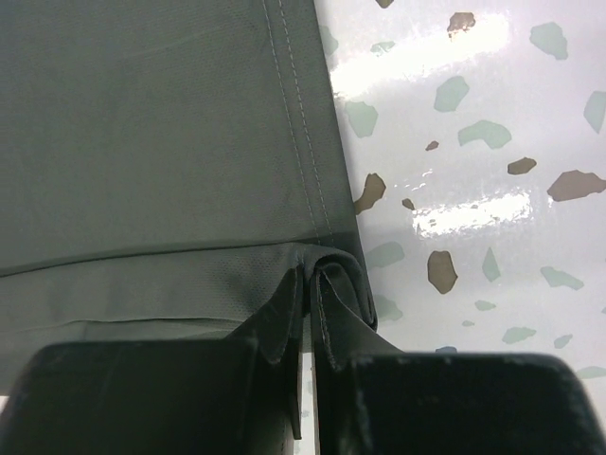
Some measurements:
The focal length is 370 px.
* **the spot at (184, 307) camera range:** 0.191 m
* **farther of the spot at (539, 307) and the spot at (66, 200):** the spot at (66, 200)
* **far object the spot at (584, 377) vs the spot at (461, 119):** the spot at (584, 377)
* **spatial distance the spot at (251, 42) to the spot at (584, 377):** 0.207 m
* **the spot at (251, 42) observed depth:** 0.148 m
* **the spot at (338, 110) z distance from camera:** 0.151 m
* **spatial distance the spot at (184, 307) to the spot at (338, 110):** 0.123 m
